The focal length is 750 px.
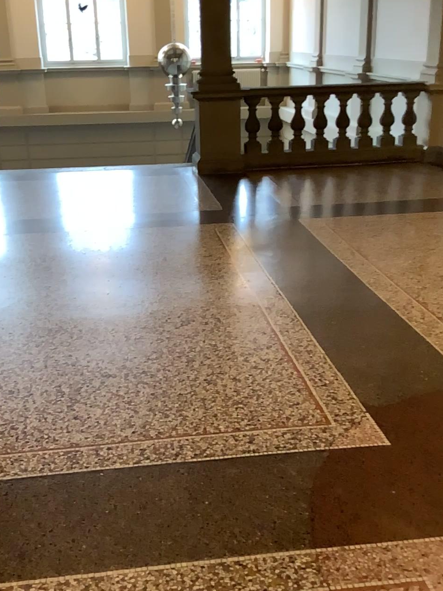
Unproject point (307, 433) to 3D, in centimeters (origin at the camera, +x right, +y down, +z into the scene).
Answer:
(34, 55, 294)

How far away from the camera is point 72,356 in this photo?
3685 millimetres

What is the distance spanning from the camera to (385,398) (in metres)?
3.23

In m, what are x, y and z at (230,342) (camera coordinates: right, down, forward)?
(0.05, 0.24, 3.84)

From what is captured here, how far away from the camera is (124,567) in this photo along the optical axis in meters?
2.20

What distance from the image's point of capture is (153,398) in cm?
325

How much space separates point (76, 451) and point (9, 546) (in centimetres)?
58

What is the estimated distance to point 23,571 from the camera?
2185 millimetres

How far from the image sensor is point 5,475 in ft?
8.78

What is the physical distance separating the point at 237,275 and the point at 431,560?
2875 mm

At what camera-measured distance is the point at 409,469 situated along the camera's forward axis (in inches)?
106

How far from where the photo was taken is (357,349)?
12.2ft

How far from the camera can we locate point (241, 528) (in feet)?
7.80

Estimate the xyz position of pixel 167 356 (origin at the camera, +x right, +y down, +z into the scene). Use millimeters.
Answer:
(-267, 302, 3678)

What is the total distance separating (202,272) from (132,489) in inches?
99.3
